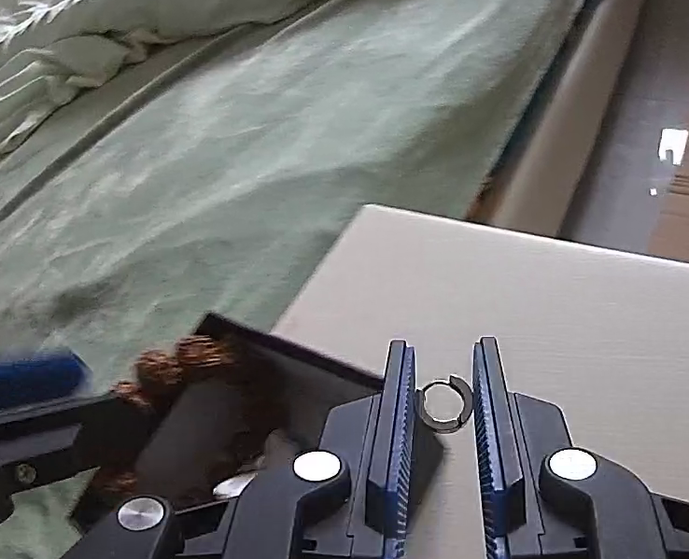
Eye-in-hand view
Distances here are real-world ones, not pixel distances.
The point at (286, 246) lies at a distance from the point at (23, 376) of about 8 in.
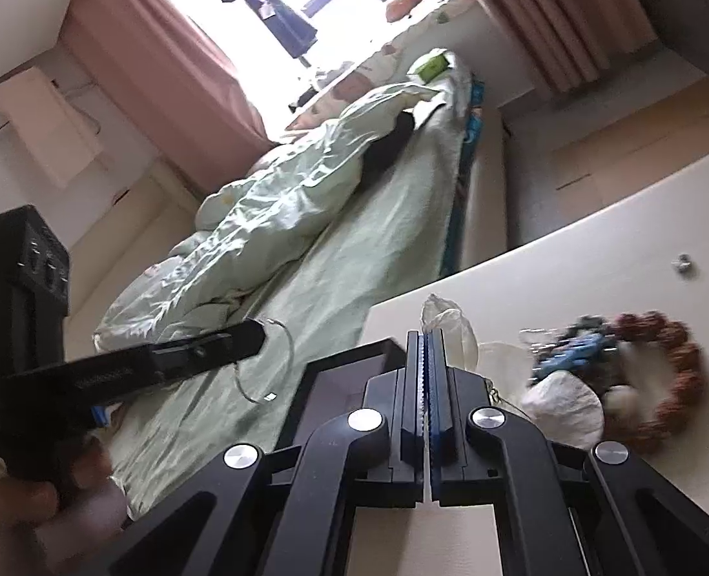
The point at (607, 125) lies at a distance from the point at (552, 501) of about 57 in.
